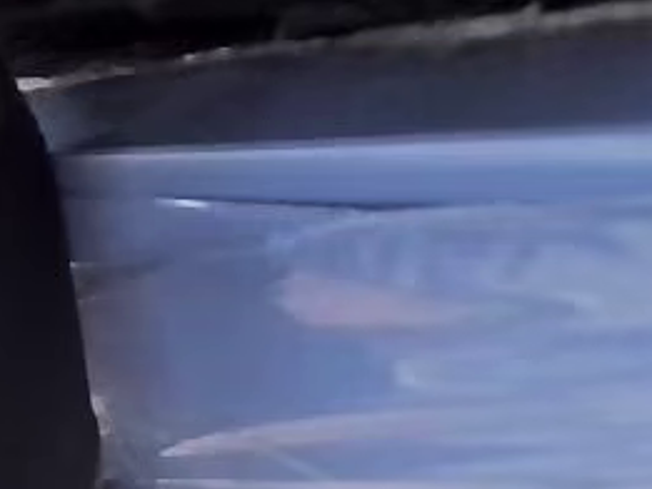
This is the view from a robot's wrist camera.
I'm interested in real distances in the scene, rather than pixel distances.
**Question:** What is the direct line distance between the point at (608, 400) and the point at (16, 68)? Round it.
**Answer:** 3 inches

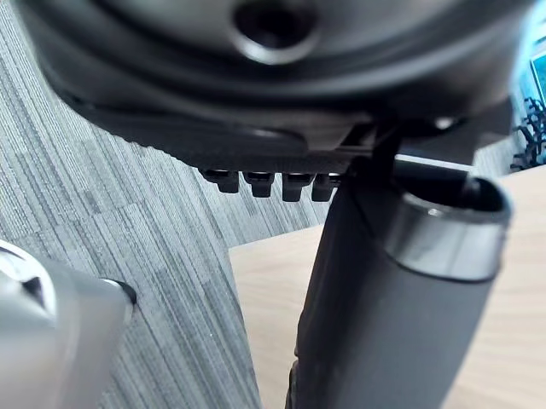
**Question:** What is the direct line distance between the point at (268, 322) and the point at (82, 167)?
a: 27 inches
b: 19 inches
**Answer:** b: 19 inches

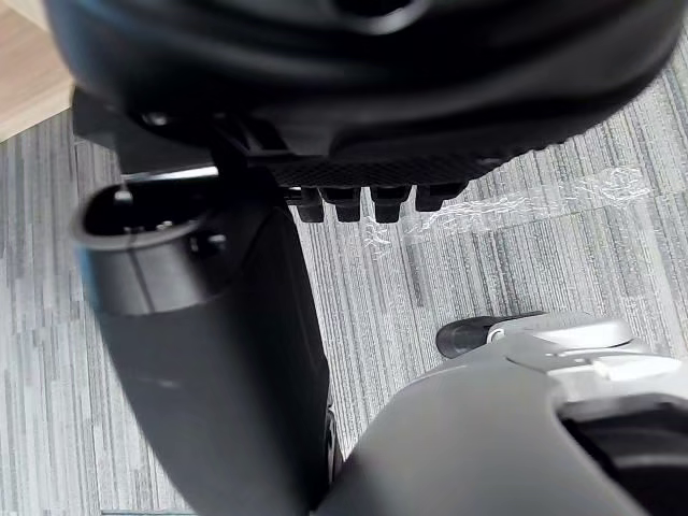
**Question:** What is the direct line distance between the point at (312, 449) and the point at (157, 491)?
a: 20 inches
b: 35 inches
c: 62 inches
**Answer:** b: 35 inches

